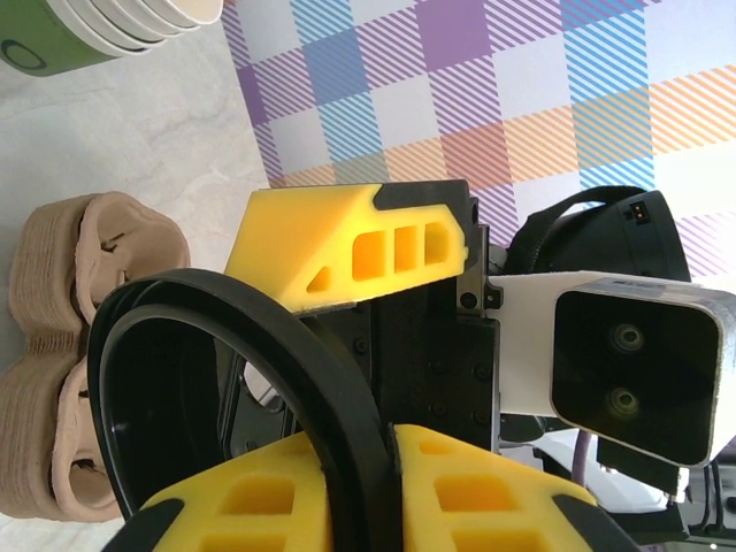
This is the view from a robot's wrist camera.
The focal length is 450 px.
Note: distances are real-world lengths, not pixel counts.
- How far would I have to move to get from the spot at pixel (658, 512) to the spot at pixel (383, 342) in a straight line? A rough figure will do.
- 36 centimeters.
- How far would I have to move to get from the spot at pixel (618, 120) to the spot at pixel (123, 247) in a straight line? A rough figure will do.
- 60 centimeters.
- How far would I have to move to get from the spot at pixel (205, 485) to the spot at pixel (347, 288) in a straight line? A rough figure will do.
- 5 centimeters.
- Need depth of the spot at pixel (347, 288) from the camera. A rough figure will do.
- 10 centimeters.
